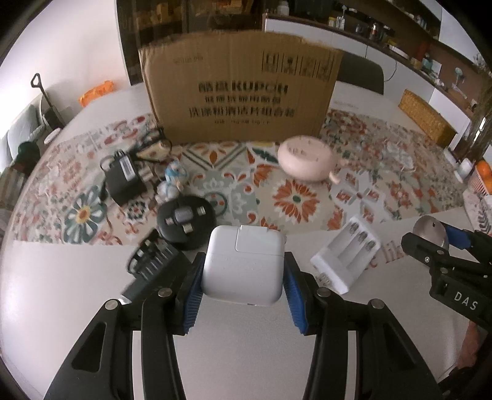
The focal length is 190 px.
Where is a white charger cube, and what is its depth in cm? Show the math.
Position in the image: (243, 268)
Endpoints: (205, 260), (283, 268)
Apparent size = sqrt((283 - 205)**2 + (268 - 260)**2) = 78 px
Real size ~ 4.0 cm
Distance = focal length * real size / apparent size = 190 * 4.0 / 78 = 9.7 cm
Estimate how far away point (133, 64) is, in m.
0.783
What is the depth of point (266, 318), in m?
0.138
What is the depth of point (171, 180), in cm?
19.1
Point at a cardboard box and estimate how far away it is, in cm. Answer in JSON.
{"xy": [248, 85], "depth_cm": 17.9}
